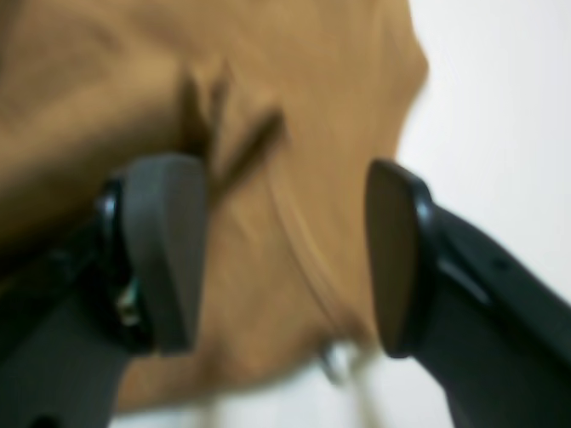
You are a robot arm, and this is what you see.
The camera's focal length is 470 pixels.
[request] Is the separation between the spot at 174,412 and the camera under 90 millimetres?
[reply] no
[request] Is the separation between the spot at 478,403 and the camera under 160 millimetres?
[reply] yes
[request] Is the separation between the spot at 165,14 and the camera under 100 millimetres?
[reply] no
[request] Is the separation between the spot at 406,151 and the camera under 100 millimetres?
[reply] no
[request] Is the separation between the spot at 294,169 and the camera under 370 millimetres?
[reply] yes
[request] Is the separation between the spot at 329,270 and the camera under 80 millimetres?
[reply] no
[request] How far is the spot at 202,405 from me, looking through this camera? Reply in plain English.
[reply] 174 millimetres from the camera.
